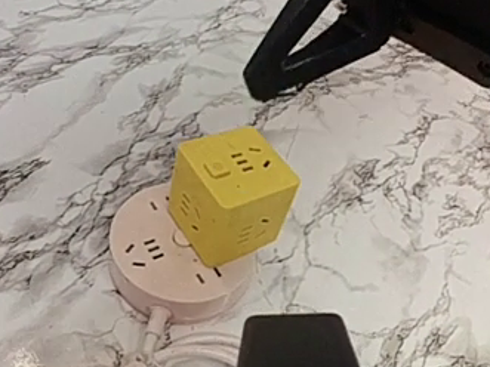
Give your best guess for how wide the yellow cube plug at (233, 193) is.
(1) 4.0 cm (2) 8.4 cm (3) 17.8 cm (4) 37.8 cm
2
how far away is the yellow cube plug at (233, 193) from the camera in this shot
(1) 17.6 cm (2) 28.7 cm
2
